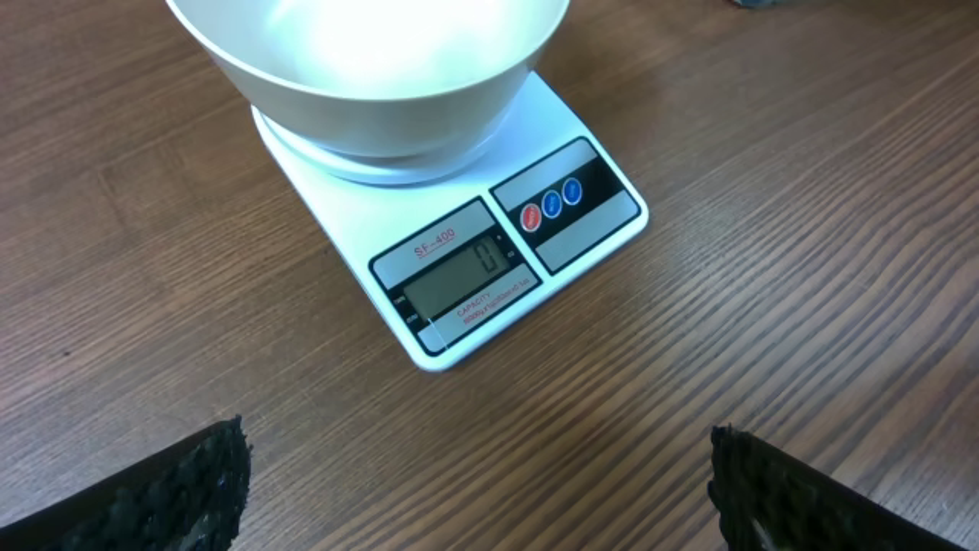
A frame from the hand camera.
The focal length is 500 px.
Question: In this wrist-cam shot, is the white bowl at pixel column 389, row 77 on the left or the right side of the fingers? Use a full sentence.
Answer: To reach the white bowl, the hand has to go left.

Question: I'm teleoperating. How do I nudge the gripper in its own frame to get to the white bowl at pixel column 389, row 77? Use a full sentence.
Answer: The hand-frame displacement from the fingertips to the white bowl at pixel column 389, row 77 is 2.1 inches left, 2.0 inches up and 8.1 inches forward.

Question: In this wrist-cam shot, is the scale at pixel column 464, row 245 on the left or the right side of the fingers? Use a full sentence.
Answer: To reach the scale, the hand has to go left.

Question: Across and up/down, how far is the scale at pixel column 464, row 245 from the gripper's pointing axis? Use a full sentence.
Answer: The alignment correction needed for the scale at pixel column 464, row 245 in the tool frame is 0.5 inches left and 0.9 inches down.

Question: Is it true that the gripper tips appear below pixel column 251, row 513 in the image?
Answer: No.

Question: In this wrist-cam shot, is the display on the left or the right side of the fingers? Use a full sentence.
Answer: To reach the display, the hand has to go left.

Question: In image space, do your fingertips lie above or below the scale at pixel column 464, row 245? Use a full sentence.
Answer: In the picture, the fingertips are below the scale at pixel column 464, row 245.

